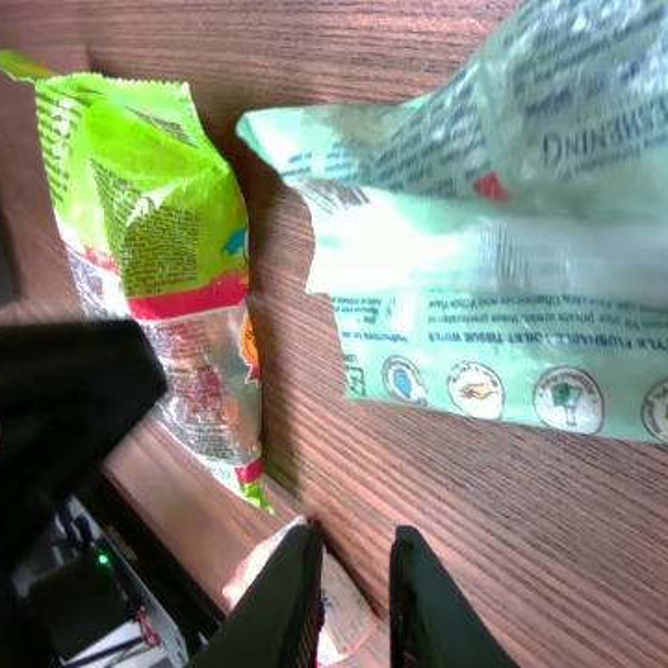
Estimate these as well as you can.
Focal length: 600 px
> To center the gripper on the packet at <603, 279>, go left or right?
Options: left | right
right
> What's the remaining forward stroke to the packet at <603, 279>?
1.4 cm
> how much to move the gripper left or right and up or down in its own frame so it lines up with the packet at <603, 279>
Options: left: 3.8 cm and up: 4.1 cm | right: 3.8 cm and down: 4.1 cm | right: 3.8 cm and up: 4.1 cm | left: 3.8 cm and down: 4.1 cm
right: 3.8 cm and up: 4.1 cm
